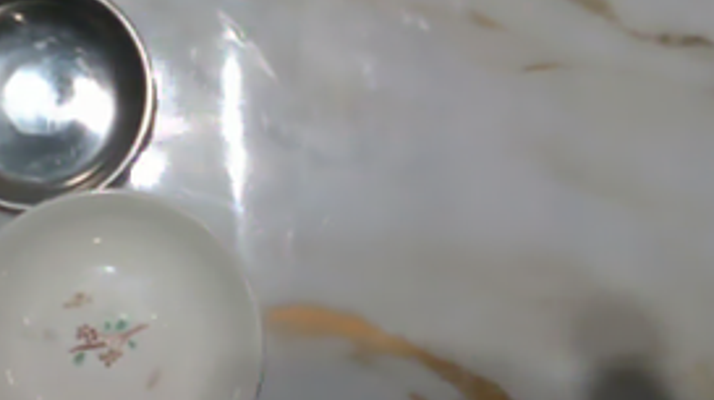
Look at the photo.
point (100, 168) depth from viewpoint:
0.390 m
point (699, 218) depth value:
0.414 m
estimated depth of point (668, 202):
0.413 m
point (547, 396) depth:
0.406 m
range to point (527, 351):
0.406 m
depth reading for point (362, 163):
0.404 m
